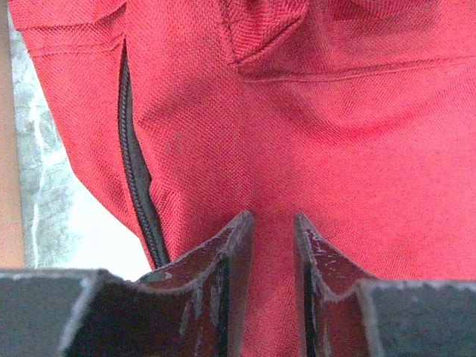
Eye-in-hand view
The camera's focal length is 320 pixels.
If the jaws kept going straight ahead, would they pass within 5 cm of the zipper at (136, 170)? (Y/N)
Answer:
N.
